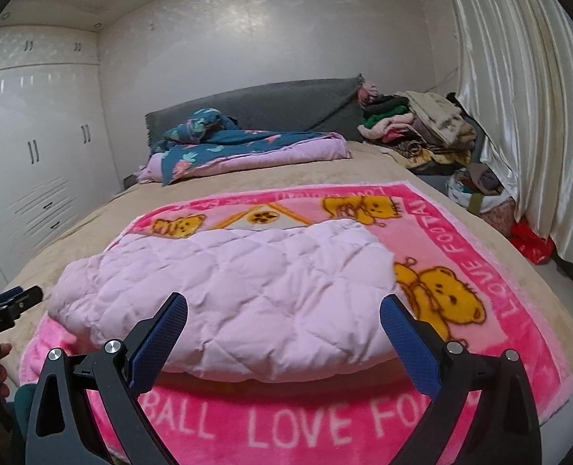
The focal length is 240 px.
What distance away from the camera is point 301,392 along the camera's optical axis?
0.235 metres

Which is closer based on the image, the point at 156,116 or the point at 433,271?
the point at 433,271

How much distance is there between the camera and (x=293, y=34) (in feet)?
5.650

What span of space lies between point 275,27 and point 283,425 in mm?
2674

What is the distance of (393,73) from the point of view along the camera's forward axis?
181.3cm

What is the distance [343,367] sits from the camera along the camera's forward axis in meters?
0.195

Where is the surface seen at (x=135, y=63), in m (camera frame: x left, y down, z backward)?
(1.697, -1.906, -1.776)

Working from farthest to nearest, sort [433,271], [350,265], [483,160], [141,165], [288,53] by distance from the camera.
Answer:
[141,165], [288,53], [483,160], [433,271], [350,265]

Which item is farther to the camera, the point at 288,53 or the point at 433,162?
the point at 288,53

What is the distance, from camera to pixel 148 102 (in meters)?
2.008

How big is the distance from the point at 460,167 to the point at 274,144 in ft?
4.654

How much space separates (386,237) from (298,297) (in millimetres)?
327

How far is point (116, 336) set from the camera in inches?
9.35

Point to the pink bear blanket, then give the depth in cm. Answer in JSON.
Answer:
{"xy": [461, 247], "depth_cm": 42.3}

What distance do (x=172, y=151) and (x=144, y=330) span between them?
171.7 cm

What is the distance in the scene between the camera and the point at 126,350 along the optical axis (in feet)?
0.215

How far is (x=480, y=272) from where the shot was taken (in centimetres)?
33.8

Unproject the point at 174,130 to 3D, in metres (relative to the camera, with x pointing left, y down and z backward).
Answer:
(0.839, -0.761, -1.537)
